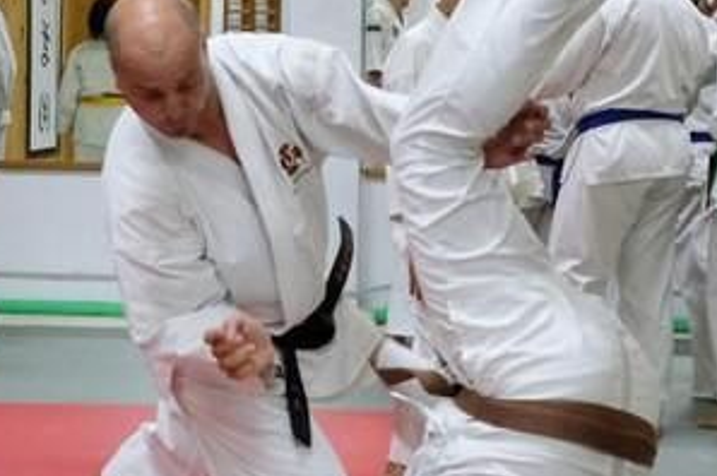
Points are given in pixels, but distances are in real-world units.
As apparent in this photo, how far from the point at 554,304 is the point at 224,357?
0.52 m

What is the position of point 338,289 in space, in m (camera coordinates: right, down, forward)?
(-0.04, 0.09, 3.54)

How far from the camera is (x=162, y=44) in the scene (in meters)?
3.15

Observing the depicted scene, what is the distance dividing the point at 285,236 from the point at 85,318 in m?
5.29

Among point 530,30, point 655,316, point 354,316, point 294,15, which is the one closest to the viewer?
point 530,30

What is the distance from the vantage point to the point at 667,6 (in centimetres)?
565

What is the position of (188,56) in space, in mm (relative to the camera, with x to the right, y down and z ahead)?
(-276, -295, 3171)

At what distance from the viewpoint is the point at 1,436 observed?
6047mm

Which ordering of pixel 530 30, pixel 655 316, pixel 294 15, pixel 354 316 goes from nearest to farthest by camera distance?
pixel 530 30 → pixel 354 316 → pixel 655 316 → pixel 294 15

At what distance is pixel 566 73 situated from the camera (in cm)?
544

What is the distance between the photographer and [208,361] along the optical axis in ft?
10.7

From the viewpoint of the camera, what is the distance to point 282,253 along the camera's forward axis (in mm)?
3376

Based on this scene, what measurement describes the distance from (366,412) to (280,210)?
329cm

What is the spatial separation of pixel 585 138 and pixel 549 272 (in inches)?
106

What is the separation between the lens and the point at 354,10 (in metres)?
8.34

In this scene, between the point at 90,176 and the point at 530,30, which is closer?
the point at 530,30

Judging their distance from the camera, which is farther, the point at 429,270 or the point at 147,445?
the point at 147,445

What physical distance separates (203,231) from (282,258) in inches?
5.7

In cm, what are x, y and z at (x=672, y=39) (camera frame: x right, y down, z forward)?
(92, -58, 569)

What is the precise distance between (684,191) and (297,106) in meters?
2.68

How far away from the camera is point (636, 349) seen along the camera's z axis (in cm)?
311

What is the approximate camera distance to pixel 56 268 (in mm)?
8699

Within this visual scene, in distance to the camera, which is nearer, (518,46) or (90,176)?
(518,46)
